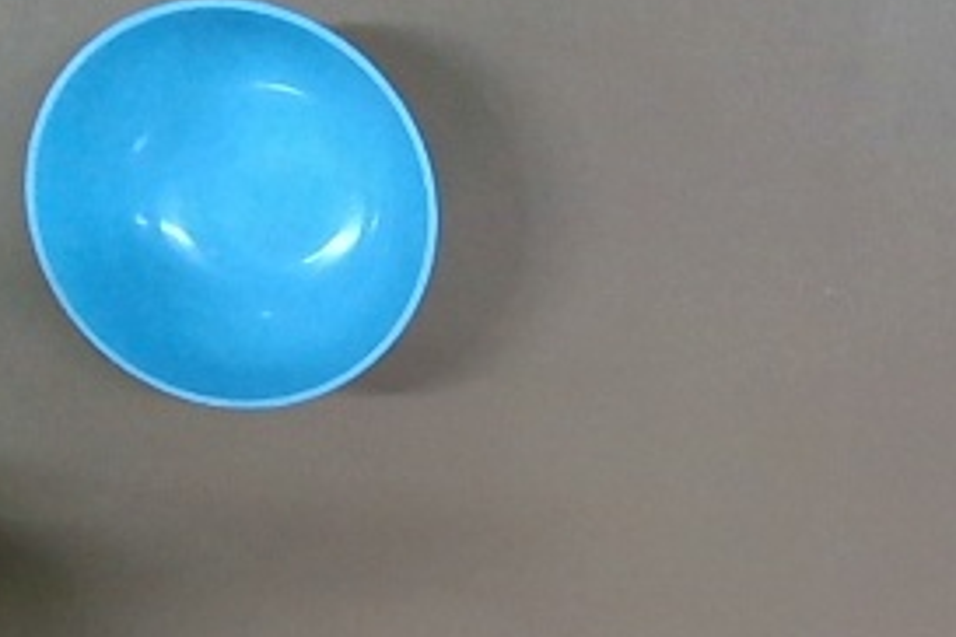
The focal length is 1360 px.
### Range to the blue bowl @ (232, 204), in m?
0.486 m from the camera.

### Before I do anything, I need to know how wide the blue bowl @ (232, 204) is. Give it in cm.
Just about 13.3 cm.

